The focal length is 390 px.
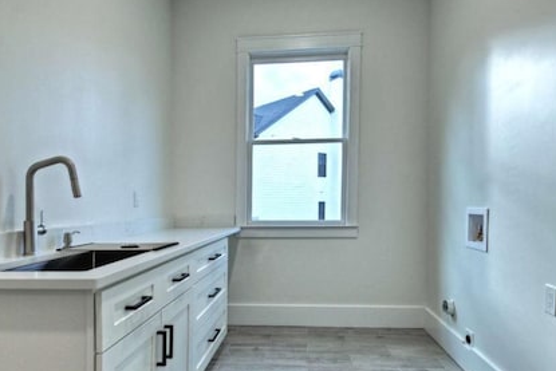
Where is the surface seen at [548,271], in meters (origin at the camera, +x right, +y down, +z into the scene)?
(1.15, 0.37, 1.64)

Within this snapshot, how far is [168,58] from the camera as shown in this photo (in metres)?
3.40

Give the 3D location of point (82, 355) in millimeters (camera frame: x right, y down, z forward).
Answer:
(-542, 473, 1029)

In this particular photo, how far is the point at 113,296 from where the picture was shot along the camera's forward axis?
3.69 ft

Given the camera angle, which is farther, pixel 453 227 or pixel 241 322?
pixel 241 322

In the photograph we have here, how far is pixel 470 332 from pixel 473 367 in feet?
0.66

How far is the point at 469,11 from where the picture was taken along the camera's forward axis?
255 cm

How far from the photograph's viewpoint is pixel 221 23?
3.46 m

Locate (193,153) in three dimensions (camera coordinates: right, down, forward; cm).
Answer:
(-75, -27, 344)

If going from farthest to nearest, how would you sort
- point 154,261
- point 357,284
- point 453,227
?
point 357,284 → point 453,227 → point 154,261

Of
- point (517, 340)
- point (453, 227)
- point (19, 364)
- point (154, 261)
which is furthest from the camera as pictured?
point (453, 227)

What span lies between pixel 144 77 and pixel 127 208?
101cm

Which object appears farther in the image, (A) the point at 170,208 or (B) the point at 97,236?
(A) the point at 170,208

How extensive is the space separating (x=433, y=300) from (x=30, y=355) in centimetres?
282

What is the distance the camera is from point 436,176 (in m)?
3.07

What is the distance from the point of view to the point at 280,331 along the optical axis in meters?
3.11

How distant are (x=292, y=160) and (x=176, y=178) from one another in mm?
1046

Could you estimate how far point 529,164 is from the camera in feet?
5.95

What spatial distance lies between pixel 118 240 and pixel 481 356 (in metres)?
2.24

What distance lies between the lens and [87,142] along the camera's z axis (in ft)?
7.02

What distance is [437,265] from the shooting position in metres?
2.99

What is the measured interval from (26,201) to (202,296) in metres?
1.02

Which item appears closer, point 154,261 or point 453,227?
point 154,261
